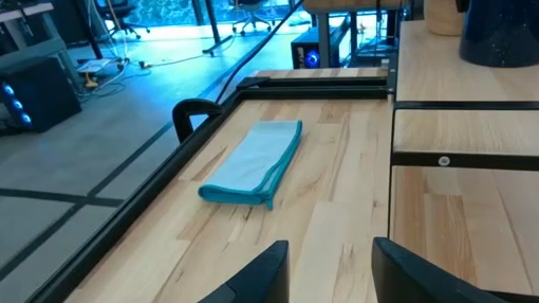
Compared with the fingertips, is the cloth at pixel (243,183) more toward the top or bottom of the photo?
top
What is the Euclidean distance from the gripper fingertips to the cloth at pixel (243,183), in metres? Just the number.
0.359
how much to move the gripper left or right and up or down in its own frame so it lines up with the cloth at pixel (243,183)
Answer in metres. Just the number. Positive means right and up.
(-0.083, -0.088)
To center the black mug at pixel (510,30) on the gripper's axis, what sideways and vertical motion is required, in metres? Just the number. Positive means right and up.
(0.194, 0.092)
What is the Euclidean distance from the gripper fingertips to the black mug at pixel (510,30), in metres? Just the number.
0.340
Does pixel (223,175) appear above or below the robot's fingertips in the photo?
above
